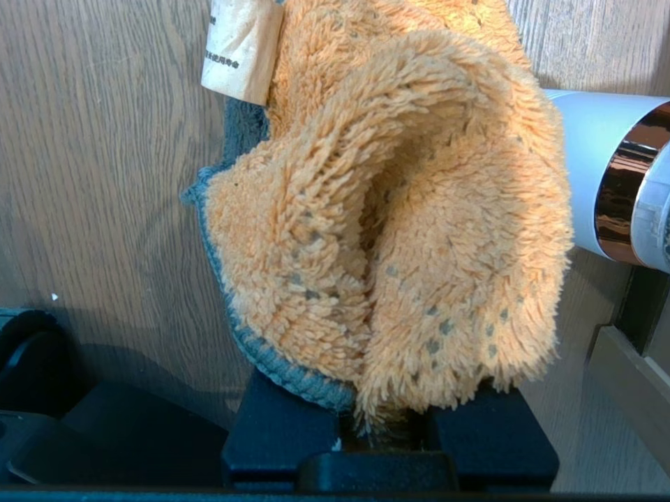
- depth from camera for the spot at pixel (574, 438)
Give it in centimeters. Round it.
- 53 centimeters
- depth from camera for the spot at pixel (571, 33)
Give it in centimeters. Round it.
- 35 centimeters
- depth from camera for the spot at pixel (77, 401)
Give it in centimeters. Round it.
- 51 centimeters
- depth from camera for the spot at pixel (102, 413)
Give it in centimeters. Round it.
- 46 centimeters
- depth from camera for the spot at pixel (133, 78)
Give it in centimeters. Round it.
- 37 centimeters
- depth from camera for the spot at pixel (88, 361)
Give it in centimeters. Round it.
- 50 centimeters
